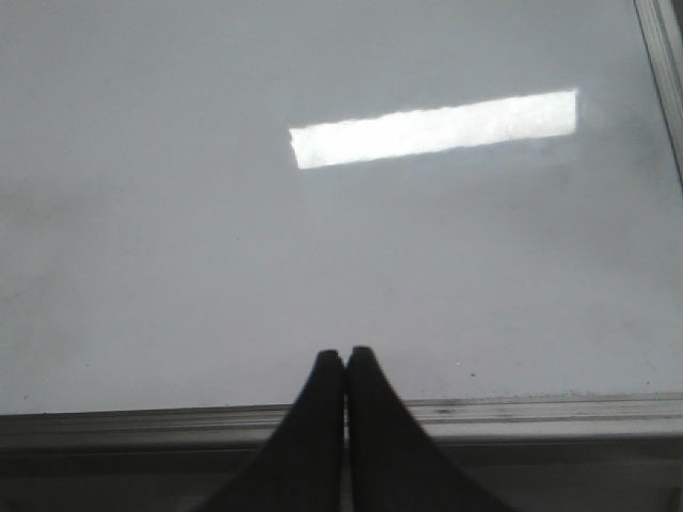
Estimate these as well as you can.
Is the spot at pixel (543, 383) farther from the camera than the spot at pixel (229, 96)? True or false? False.
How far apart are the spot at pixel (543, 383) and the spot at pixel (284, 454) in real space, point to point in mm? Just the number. 214
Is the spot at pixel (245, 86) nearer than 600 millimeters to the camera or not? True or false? True.
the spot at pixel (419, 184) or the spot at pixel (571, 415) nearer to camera spot at pixel (571, 415)
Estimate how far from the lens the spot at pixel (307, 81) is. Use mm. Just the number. 321
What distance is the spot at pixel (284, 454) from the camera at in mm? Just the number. 74
